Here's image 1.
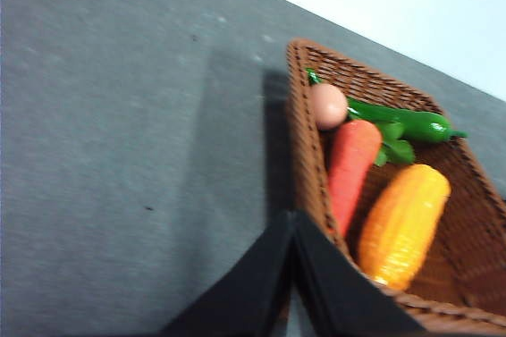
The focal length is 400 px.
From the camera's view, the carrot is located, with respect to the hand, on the right.
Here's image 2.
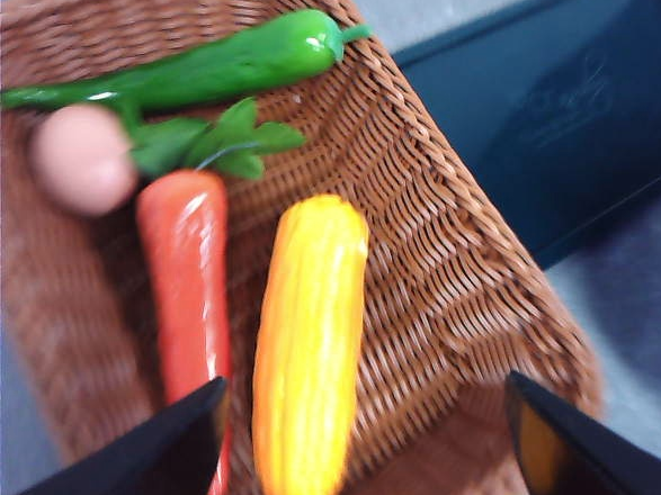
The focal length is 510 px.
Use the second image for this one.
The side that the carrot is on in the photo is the left.
